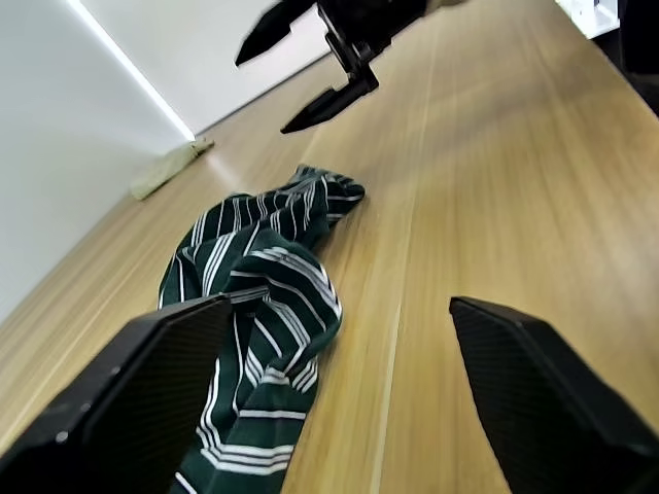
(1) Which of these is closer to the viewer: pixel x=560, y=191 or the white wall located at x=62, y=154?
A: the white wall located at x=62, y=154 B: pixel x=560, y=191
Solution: B
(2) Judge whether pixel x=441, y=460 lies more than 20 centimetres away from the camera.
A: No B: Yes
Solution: A
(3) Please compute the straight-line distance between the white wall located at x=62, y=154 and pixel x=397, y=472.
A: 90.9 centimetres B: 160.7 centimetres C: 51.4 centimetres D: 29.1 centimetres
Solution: A
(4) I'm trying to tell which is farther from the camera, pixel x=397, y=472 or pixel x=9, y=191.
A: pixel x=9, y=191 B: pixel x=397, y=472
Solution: A
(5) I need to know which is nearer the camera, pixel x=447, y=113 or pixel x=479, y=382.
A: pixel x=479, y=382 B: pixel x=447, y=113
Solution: A
